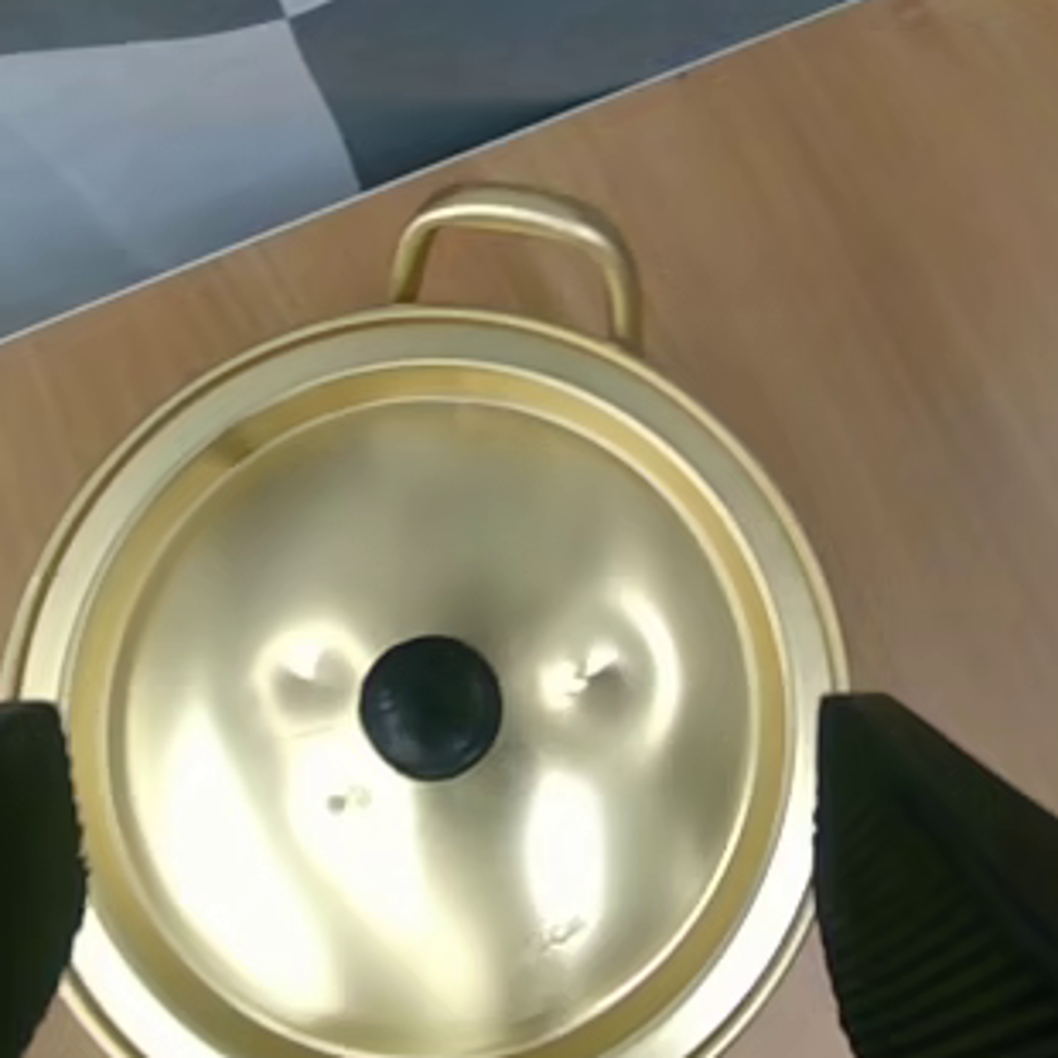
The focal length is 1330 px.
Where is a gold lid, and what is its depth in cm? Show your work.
Location: (431, 636)
Opposite edges: (78, 1005), (768, 486)
Apparent size = sqrt((768 - 78)^2 + (1005 - 486)^2) = 863 px
Real size ≈ 17.0 cm
Depth = focal length * real size / apparent size = 1330 * 17.0 / 863 = 26.2 cm
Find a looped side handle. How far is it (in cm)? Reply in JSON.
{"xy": [513, 209], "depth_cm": 27.1}
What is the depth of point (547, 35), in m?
0.348
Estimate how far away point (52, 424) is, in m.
0.354
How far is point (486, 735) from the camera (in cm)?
25.1
